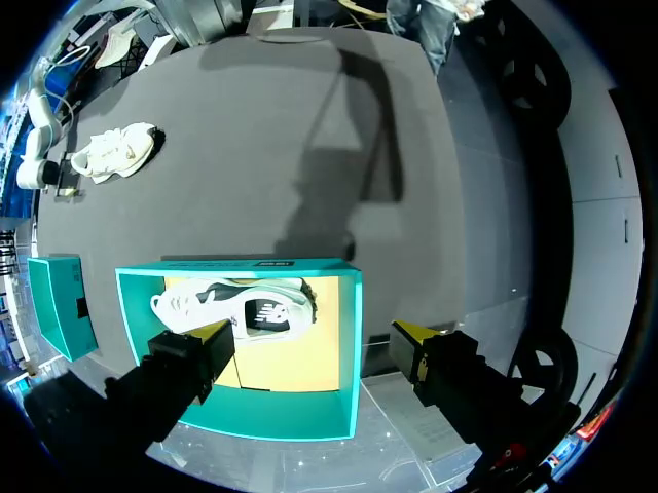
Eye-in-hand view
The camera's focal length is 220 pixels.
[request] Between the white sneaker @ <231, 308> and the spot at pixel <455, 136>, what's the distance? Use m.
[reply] about 1.605 meters
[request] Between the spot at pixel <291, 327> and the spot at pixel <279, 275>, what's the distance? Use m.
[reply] about 0.101 meters
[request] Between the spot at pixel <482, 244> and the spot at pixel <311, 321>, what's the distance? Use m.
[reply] about 1.374 meters
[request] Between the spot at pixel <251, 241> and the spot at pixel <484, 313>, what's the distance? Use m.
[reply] about 1.558 meters
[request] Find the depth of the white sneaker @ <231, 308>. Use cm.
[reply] about 27.6 centimeters
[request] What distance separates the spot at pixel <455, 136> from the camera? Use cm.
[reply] about 115.1 centimeters
